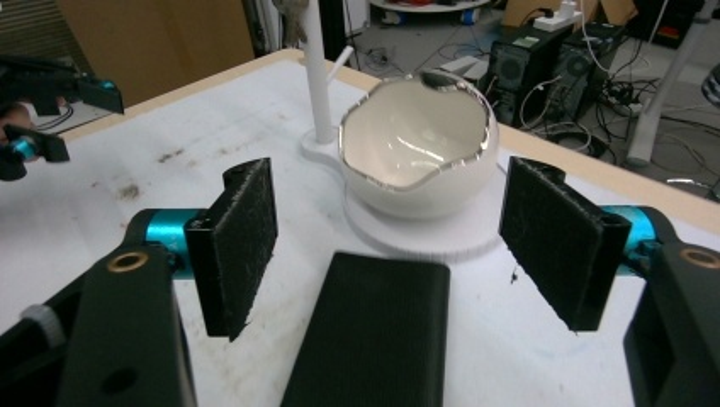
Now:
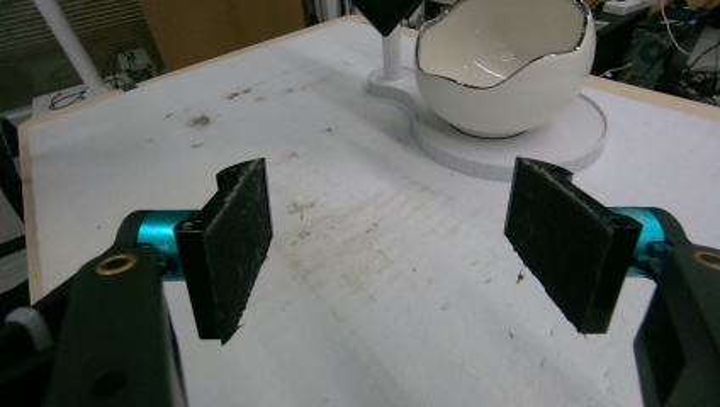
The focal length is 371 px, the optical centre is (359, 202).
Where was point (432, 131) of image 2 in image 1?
[359, 210]
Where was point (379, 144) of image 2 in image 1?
[311, 222]
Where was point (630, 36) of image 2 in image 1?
[558, 51]
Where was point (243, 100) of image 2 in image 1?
[175, 165]
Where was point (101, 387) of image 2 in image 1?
on the gripper
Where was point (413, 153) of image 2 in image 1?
[343, 232]
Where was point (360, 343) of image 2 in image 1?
out of view
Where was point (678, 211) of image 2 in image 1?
hidden
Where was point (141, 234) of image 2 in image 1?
on the gripper
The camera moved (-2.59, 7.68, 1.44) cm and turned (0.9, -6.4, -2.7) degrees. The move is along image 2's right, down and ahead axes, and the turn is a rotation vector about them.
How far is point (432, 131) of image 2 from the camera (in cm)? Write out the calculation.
Same point in image 1: (359, 210)
Lens distortion: small
With the camera's turn undone = (359, 210) rotated by (-0.9, 6.4, 2.7) degrees = (400, 217)
Parallax in y = 217 - 131 = 86 px
Pixels from centre = 217 - 202 = 15 px
Depth = (focal length · move down - pixels from centre · move ahead) / parallax = (371 · 7.68 - 15 · 1.44) / 86 = (2849.28 - 21.6) / 86 = 2827.68 / 86 = 32.9 cm
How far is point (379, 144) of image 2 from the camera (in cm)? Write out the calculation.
Same point in image 1: (311, 222)
Lens distortion: small
With the camera's turn undone = (311, 222) rotated by (-0.9, 6.4, 2.7) degrees = (352, 226)
Parallax in y = 226 - 144 = 82 px
Pixels from centre = 226 - 202 = 24 px
Depth = (focal length · move down - pixels from centre · move ahead) / parallax = (371 · 7.68 - 24 · 1.44) / 82 = (2849.28 - 34.56) / 82 = 2814.72 / 82 = 34.3 cm
